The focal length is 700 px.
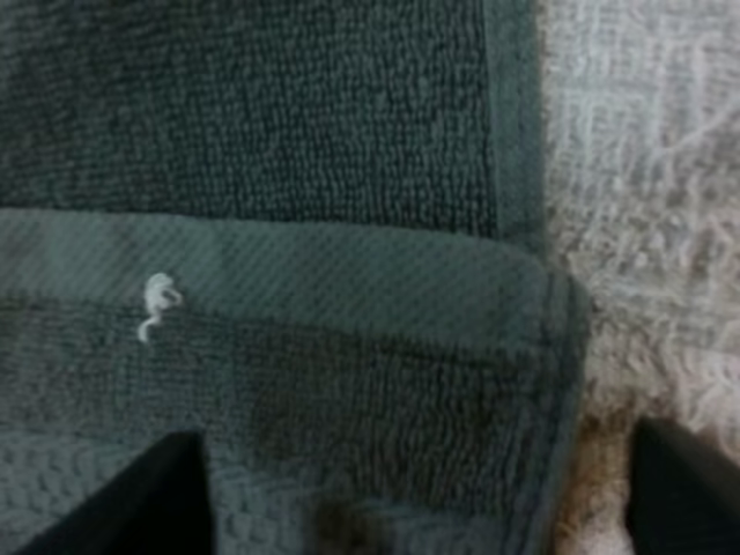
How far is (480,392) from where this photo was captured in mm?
117

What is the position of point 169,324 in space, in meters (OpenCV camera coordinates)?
(-0.040, 0.007, 0.137)

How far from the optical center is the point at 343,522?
125 millimetres

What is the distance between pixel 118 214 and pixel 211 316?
29 millimetres

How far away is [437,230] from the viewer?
0.12 m

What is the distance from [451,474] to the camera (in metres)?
0.12

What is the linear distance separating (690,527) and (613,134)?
0.06m

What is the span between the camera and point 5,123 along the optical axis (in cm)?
14.5

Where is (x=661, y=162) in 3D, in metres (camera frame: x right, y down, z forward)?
(0.045, -0.020, 0.112)

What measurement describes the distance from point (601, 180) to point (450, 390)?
43 mm

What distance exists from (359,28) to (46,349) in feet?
0.30

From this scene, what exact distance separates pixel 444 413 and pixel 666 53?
0.07 m

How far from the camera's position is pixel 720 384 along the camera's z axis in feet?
0.39

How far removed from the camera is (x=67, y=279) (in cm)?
14.4

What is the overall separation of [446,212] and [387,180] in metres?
0.01

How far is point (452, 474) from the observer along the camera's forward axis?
0.395 feet

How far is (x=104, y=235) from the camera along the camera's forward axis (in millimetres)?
141

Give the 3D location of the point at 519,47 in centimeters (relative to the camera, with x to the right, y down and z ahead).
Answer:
(2.3, -3.9, 11.4)
